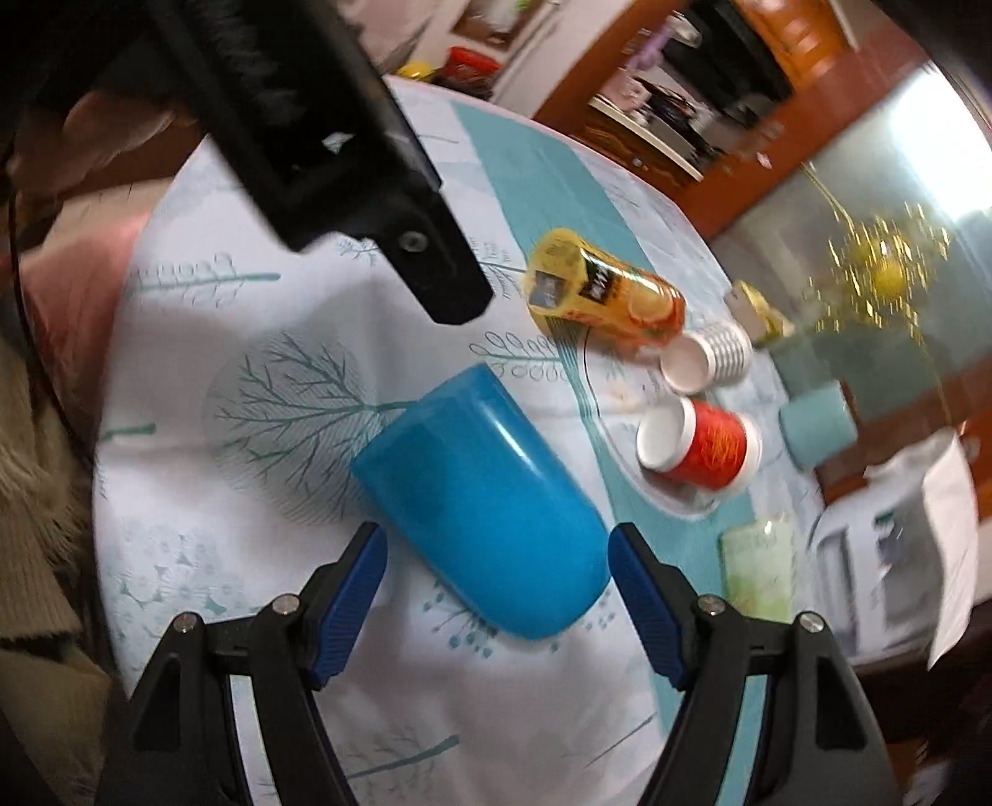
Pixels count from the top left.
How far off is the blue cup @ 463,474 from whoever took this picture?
The blue cup @ 463,474 sits about 0.124 meters away.
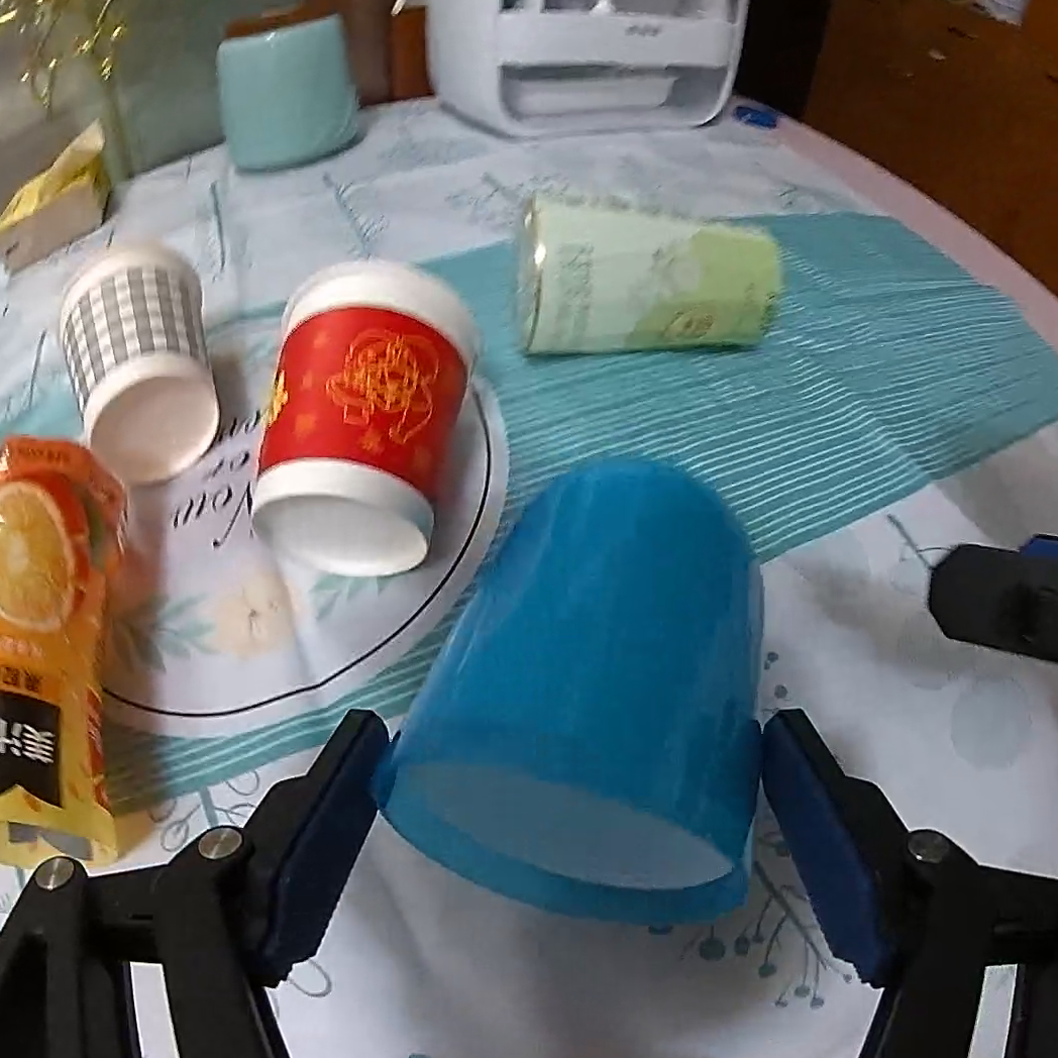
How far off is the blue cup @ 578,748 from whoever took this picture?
The blue cup @ 578,748 sits about 0.089 meters away.
